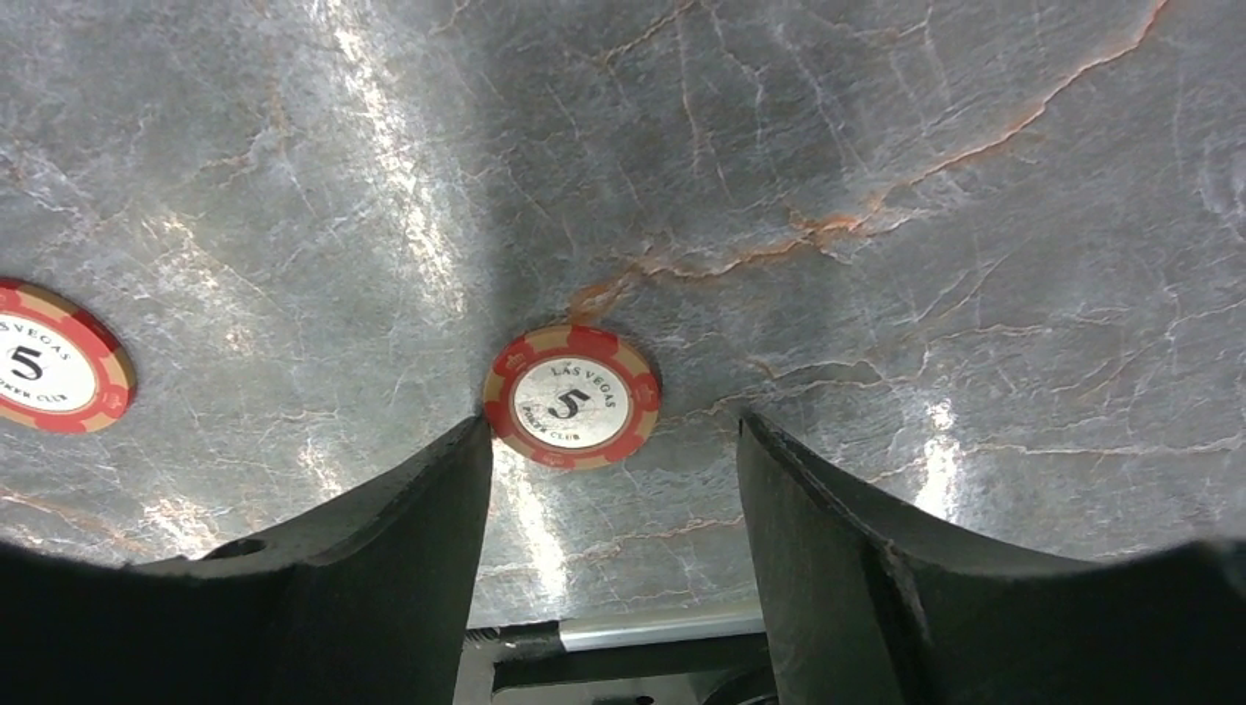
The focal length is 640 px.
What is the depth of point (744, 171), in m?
0.12
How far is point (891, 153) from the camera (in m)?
0.12
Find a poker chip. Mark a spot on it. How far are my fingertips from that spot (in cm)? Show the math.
Where the fingertips would meet: at (613, 426), depth ~ 15.0 cm
Poker chip: at (573, 395), depth ~ 14.6 cm
Forward = object depth - fingertip depth = 14.6 - 15.0 = -0.4 cm
Right of the fingertips ~ -0.9 cm
Down from the fingertips ~ -0.7 cm
Distance = sqrt(forward**2 + right**2 + down**2) = sqrt((-0.4)**2 + (-0.9)**2 + (-0.7)**2) = 1.2 cm
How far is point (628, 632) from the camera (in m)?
0.20
